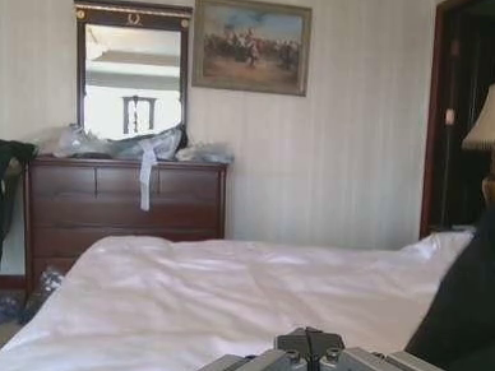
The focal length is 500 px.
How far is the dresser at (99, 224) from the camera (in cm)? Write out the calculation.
Physical size ~ 114.2 cm
Edge pixels: (26, 224), (223, 224)
Apparent size = 223 - 26 = 197 px
Distance from the camera = focal length * physical size / apparent size = 500 * 114.2 / 197 = 289.8 cm
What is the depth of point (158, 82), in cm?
333.1
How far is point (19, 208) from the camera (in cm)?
302.3
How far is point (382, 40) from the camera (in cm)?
364.4
